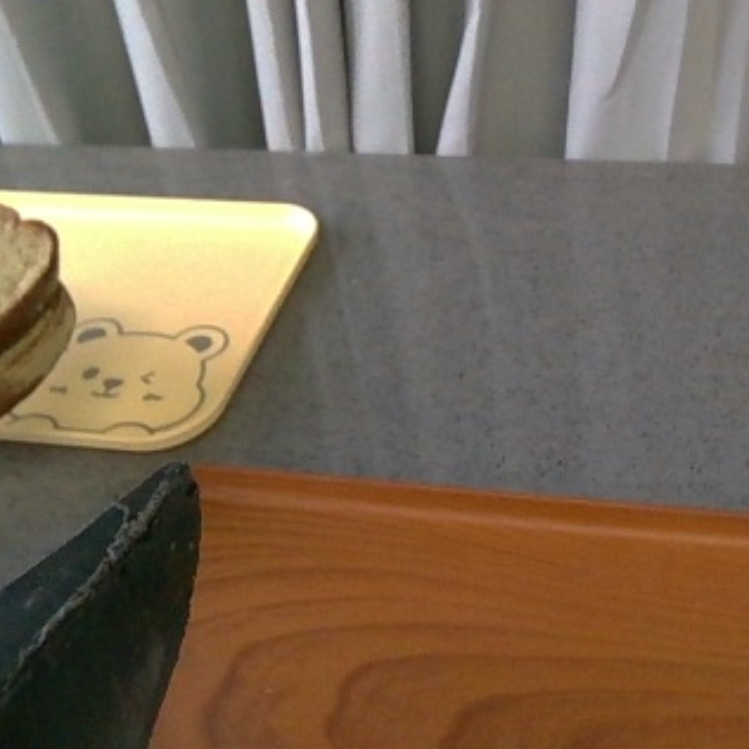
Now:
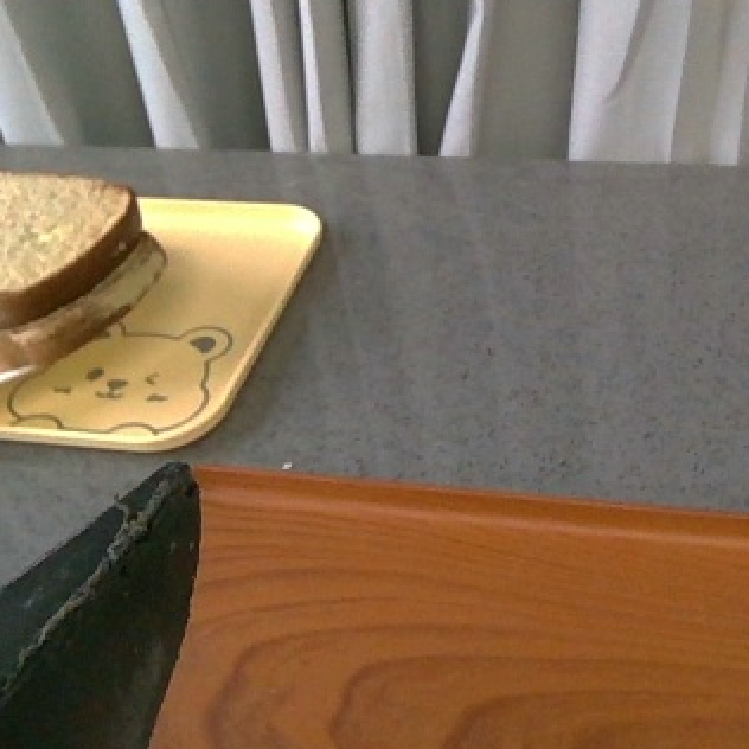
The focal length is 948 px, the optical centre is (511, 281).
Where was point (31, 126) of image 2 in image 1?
[28, 126]
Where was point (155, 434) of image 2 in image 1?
[151, 434]
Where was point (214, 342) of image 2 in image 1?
[210, 341]
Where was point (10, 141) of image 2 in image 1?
[7, 140]
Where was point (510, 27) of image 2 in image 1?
[507, 26]
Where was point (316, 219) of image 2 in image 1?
[312, 218]
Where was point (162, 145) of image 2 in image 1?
[159, 145]
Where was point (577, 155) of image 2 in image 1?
[574, 153]
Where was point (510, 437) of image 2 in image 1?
[507, 436]
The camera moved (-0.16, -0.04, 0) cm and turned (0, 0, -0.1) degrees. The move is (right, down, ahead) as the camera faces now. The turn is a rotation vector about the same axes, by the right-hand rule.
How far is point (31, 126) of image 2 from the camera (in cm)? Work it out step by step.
In image 1: (28, 126)
Lens distortion: small
With the camera's turn undone = (28, 126) rotated by (0, 0, 0.1) degrees = (28, 125)
Disparity in x = 28 − 31 = -3 px, too small to triangulate
Estimated depth ≈ 74.0 cm
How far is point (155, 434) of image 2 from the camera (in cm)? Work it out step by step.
In image 1: (151, 434)
Lens distortion: small
With the camera's turn undone = (151, 434) rotated by (0, 0, 0.1) degrees = (151, 433)
Disparity in x = 151 − 155 = -4 px, too small to triangulate
Estimated depth ≈ 46.1 cm
